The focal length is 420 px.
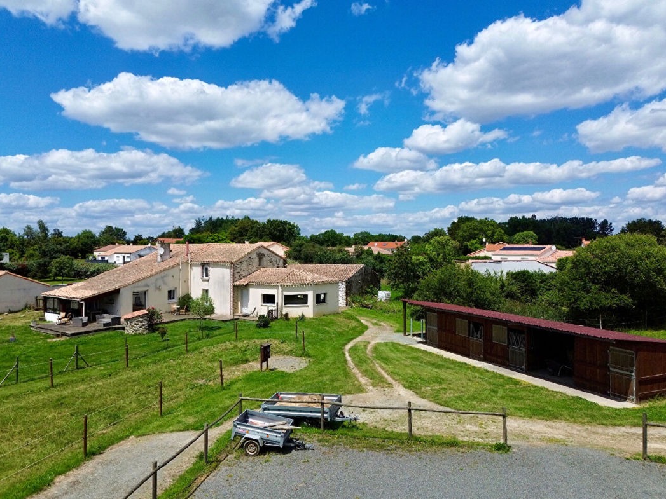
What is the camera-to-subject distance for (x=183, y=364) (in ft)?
65.4

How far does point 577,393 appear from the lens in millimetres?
17331

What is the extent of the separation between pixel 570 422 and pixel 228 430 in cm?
1080

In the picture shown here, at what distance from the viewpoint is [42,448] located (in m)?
11.9

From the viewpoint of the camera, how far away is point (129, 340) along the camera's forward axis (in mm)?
25029

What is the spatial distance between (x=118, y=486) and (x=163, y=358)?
12092 millimetres

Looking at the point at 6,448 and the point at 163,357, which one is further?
the point at 163,357

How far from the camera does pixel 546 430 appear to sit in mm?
12882

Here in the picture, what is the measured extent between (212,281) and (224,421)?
2320 centimetres

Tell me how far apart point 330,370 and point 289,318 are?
1349cm

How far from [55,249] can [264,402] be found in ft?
243

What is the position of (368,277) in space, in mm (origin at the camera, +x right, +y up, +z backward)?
(4081, -3268, -48798)

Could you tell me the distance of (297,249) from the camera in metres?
64.7

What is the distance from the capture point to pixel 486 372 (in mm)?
20208

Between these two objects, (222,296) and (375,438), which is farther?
(222,296)

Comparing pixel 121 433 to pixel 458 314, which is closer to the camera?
pixel 121 433

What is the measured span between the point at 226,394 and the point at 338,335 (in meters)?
13.5

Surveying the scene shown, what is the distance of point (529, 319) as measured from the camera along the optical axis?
21221 millimetres

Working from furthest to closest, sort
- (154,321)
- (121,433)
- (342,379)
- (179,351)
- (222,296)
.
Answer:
(222,296)
(154,321)
(179,351)
(342,379)
(121,433)

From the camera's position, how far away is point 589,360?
17.7 m

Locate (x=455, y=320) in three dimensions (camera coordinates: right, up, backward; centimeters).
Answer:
(722, -418, -2507)

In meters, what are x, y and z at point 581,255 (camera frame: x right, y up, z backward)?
(19.69, -0.48, -34.11)

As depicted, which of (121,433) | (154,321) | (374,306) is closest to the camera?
(121,433)
